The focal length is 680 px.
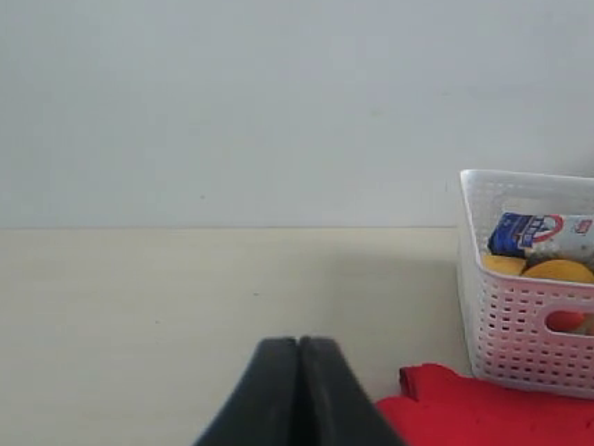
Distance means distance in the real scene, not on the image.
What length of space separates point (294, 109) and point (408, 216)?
0.561ft

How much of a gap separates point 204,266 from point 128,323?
0.358 feet

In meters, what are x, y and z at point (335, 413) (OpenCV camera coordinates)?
(0.005, 0.025, 0.090)

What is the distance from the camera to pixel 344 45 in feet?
2.075

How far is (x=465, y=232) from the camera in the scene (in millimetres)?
539

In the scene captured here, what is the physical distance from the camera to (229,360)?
0.505 m

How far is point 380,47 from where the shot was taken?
0.636m

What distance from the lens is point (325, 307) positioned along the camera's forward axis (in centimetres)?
57.6

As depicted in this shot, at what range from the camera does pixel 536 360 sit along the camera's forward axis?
0.458m

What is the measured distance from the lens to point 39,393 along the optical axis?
0.467 metres

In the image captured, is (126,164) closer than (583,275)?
No

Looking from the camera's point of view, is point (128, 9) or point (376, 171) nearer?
point (128, 9)

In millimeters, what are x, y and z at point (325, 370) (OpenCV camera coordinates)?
(4, 22, 102)

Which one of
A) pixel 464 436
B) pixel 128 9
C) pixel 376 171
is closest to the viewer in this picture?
pixel 464 436

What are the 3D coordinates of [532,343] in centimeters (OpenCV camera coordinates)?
(15.4, 7.9, 45.3)

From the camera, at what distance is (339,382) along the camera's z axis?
98mm

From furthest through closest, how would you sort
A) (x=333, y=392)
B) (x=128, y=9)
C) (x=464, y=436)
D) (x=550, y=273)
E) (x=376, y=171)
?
(x=376, y=171), (x=128, y=9), (x=550, y=273), (x=464, y=436), (x=333, y=392)

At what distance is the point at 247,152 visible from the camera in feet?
2.220

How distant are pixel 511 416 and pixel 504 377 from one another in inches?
1.22

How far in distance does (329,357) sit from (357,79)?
1.860ft

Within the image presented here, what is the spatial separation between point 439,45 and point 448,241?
0.196 metres

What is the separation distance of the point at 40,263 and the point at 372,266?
1.009 ft

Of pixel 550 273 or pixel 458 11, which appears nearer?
pixel 550 273
